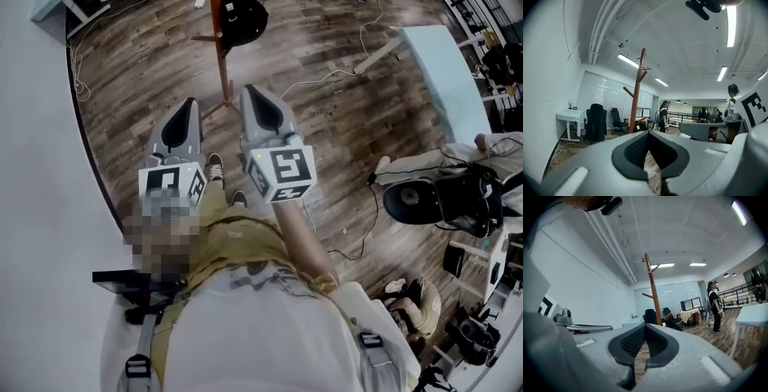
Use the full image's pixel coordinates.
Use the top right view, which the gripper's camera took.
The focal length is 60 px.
<question>How far is it from point [671, 119] over to the draped chair near [596, 122]?
[A] 4.66m
[B] 2.52m
[C] 1.36m</question>
<answer>[A]</answer>
<question>Is the gap between the camera and the draped chair near [596, 122] smaller than 3m?
[A] No
[B] Yes</question>
<answer>[B]</answer>
<question>In terms of distance to the camera, which is greater: point [612, 84] or point [619, 45]?
[A] point [619, 45]
[B] point [612, 84]</question>
<answer>[B]</answer>
<question>closest to cam between point [616, 62] and point [671, 119]?
[A] point [616, 62]
[B] point [671, 119]</question>
<answer>[A]</answer>
<question>what is distance of point [653, 108] to the camera
[A] 5.00m
[B] 18.24m
[C] 9.55m</question>
<answer>[A]</answer>
<question>What's the camera depth reading for point [606, 120]?
[A] 2.53m
[B] 4.71m</question>
<answer>[A]</answer>
<question>Find the distance between point [601, 85] and the camera.
[A] 2.44m
[B] 4.33m
[C] 1.38m
[D] 0.78m</question>
<answer>[A]</answer>
<question>In three-dimensional space, how far apart are point [616, 62] and point [601, 85]?
[A] 0.37m
[B] 0.20m
[C] 1.29m
[D] 0.69m</question>
<answer>[C]</answer>
